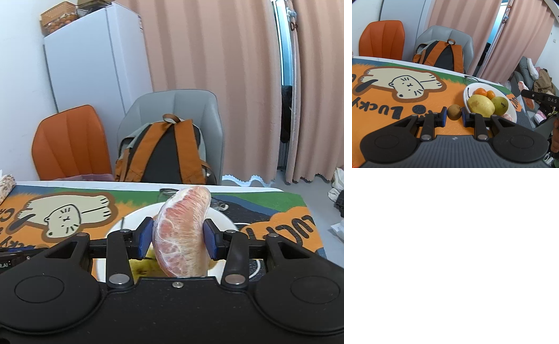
### Camera distance of the green pear @ 500,105? Round it.
24 cm

### Checking: how far is the spot at pixel 381,50 from my camera right now? Round it.
68 cm

### Work out how far the small round brown fruit @ 454,112 is from the camera's viewpoint. Round it.
14 cm

### depth from camera for the white plate @ 513,111
Round it.
29 cm

